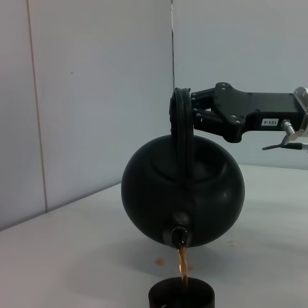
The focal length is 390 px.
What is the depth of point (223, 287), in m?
0.370
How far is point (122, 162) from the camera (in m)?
0.776
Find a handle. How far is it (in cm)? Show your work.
Pixel: (180, 122)
Endpoints: (180, 88), (184, 179)
Size in the image = √((184 - 180)² + (179 - 88)²) = 91 px
Actual size ≈ 8.4 cm
Depth = focal length × actual size / size in the image = 390 × 8.4 / 91 = 36.0 cm
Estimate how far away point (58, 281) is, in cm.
39.5
